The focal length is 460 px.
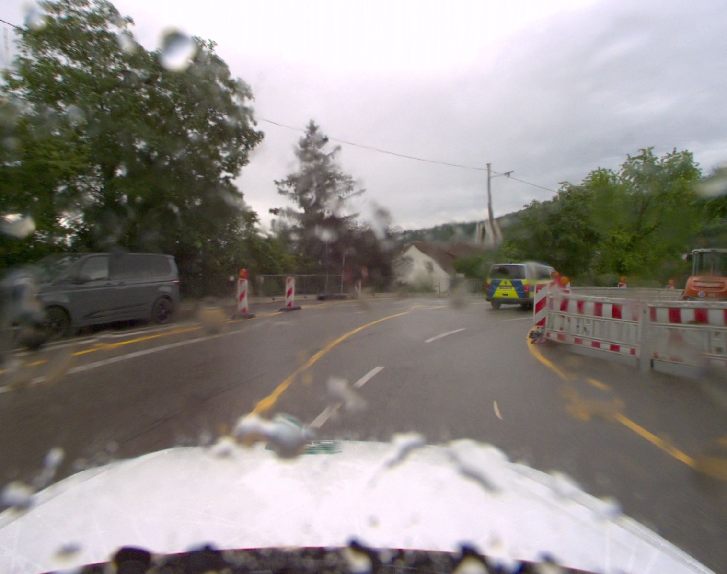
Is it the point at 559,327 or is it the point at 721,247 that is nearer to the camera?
the point at 559,327

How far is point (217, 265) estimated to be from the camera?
21307 millimetres

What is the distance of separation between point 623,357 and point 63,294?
10.9 metres

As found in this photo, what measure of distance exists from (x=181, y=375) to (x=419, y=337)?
5.84m

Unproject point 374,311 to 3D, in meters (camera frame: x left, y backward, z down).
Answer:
(-0.23, -16.77, 0.85)

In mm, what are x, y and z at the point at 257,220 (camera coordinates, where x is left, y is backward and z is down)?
(5682, -23773, -3440)

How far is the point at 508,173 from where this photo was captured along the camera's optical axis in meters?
33.1

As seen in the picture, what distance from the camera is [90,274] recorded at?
10.8 metres

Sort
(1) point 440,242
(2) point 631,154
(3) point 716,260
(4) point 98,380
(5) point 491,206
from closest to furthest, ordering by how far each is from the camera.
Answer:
(4) point 98,380, (3) point 716,260, (5) point 491,206, (2) point 631,154, (1) point 440,242

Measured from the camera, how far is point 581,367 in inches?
386

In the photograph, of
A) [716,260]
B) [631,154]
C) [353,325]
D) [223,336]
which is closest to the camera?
[223,336]

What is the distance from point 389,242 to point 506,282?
10.8 m

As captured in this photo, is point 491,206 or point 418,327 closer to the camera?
point 418,327

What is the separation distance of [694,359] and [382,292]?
21.9 metres

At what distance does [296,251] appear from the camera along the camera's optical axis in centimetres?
3092

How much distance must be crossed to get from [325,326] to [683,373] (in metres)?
7.31

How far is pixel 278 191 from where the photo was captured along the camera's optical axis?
36.7 metres

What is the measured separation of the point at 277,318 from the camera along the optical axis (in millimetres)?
13721

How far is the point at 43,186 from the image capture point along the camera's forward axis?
575 inches

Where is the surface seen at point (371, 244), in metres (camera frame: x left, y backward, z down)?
(-0.28, -29.80, -2.72)

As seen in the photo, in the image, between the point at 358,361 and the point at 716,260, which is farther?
the point at 716,260

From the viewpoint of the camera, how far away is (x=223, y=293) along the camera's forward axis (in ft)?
68.0

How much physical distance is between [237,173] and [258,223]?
3491 mm
